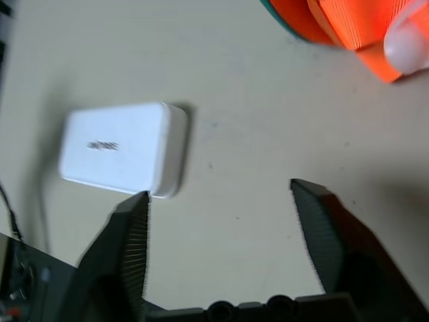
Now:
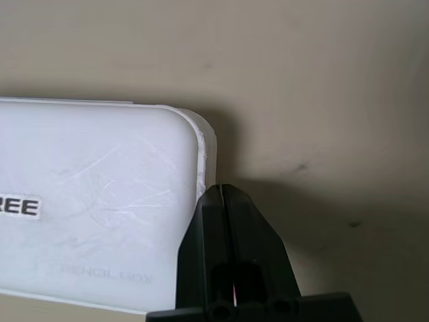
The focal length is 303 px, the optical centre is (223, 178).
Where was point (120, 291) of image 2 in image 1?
[133, 172]
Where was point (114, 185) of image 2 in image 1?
[133, 129]
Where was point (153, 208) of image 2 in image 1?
[146, 134]
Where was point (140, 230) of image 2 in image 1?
[141, 144]
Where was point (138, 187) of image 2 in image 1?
[141, 127]
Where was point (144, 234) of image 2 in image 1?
[142, 145]
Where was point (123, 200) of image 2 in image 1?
[135, 134]
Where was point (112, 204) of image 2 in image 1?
[131, 137]
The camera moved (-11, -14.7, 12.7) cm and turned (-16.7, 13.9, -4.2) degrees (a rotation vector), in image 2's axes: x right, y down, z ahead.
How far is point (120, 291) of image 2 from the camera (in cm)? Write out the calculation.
Same point in image 1: (133, 172)
Lens distortion: small
With the camera's turn undone = (133, 172) rotated by (16.7, -13.9, 4.2) degrees = (41, 63)
Shift in y = 63 - 291 = -228 px
Pixels from centre = 63 - 178 = -115 px
Depth = (focal length * move down - pixels from centre * move ahead) / shift = (303 * (-14.7) - (-115) * 12.7) / (-228) = (-4454.1 - (-1460.5)) / (-228) = -2993.6 / (-228) = 13.1 cm
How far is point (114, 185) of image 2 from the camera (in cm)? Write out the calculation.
Same point in image 1: (133, 129)
Lens distortion: small
With the camera's turn undone = (133, 129) rotated by (16.7, -13.9, 4.2) degrees = (38, 7)
Shift in y = 7 - 185 = -178 px
Pixels from centre = 7 - 178 = -171 px
Depth = (focal length * move down - pixels from centre * move ahead) / shift = (303 * (-14.7) - (-171) * 12.7) / (-178) = (-4454.1 - (-2171.7)) / (-178) = -2282.4 / (-178) = 12.8 cm
